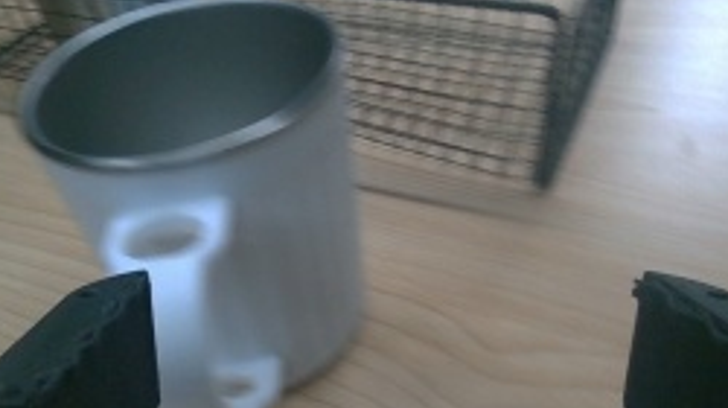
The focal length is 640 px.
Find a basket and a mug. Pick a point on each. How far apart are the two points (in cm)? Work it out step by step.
Basket: pixel (406, 53), depth ≈ 36.2 cm
Mug: pixel (205, 214), depth ≈ 14.1 cm
Difference in the image plane ≈ 13.1 cm
Depth difference = 36.2 - 14.1 = 22.1 cm
Straight-line distance = √(difference in the image plane² + depth difference²) = √(13.1² + 22.1²) = 25.7 cm
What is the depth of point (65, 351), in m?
0.07
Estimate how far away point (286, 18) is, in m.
0.19
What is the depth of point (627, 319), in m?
0.22
